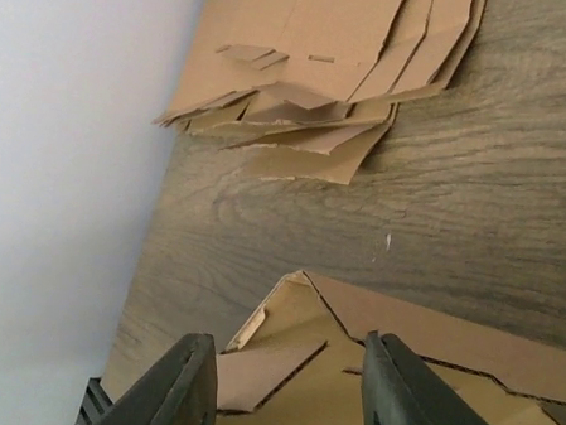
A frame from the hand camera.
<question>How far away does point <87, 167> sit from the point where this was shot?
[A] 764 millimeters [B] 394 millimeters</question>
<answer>A</answer>
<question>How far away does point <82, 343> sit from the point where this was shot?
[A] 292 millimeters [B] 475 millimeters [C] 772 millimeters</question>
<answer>C</answer>
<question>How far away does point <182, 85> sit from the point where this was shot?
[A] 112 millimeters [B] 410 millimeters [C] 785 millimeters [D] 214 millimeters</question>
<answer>C</answer>
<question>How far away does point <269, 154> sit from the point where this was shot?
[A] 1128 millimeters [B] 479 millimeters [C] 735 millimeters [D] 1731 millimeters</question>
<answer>B</answer>
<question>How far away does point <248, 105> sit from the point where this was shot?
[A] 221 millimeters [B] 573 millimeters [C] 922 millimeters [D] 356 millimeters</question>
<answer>B</answer>
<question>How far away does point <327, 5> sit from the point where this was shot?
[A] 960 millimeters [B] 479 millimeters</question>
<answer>B</answer>
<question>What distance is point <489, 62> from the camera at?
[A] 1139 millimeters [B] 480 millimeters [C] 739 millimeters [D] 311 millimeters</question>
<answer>D</answer>
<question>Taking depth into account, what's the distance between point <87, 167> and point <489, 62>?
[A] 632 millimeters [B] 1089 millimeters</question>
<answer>A</answer>
